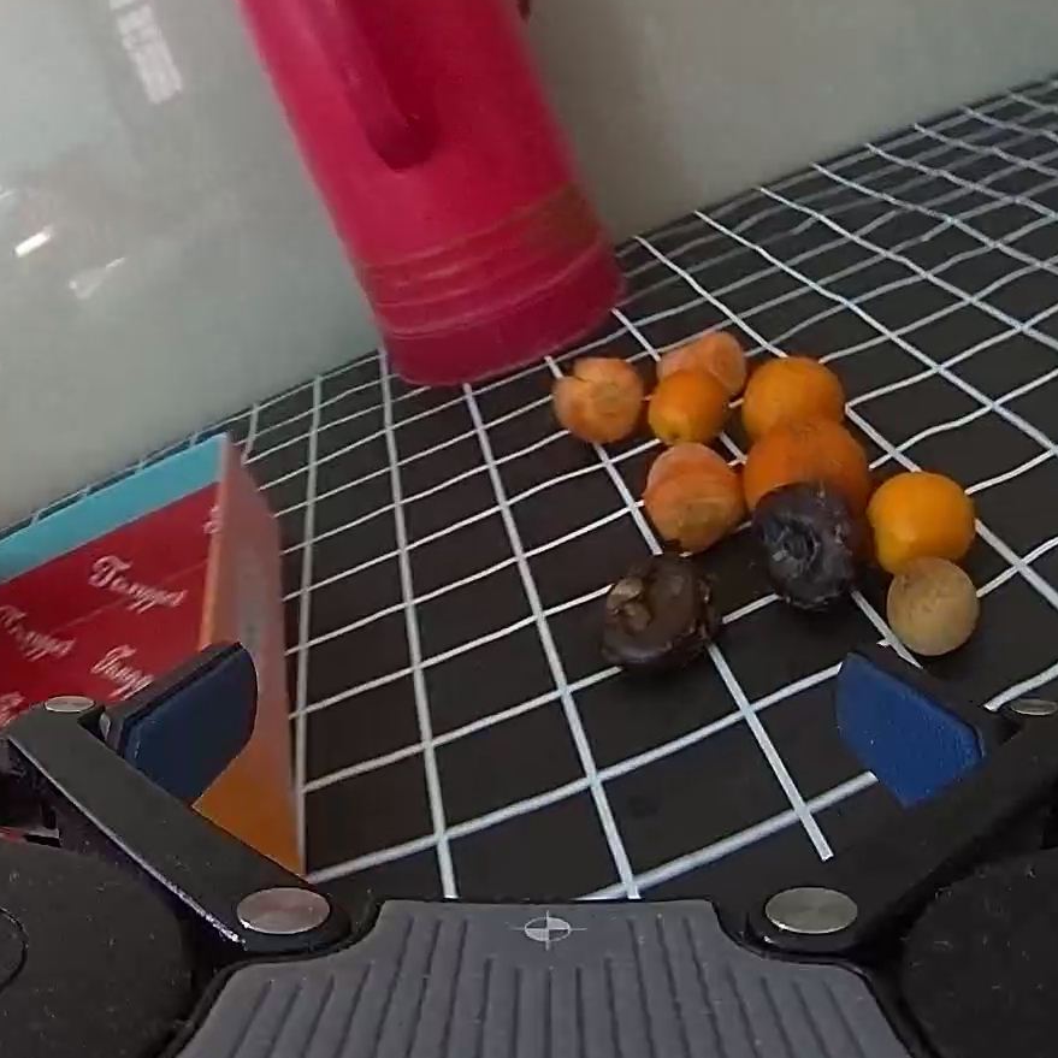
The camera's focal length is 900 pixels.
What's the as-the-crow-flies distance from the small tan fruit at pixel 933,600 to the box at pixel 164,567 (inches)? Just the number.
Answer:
13.6
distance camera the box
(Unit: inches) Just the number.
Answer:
16.0
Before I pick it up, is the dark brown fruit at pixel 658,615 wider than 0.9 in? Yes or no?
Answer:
yes
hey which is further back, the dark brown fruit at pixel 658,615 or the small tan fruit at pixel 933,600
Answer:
dark brown fruit
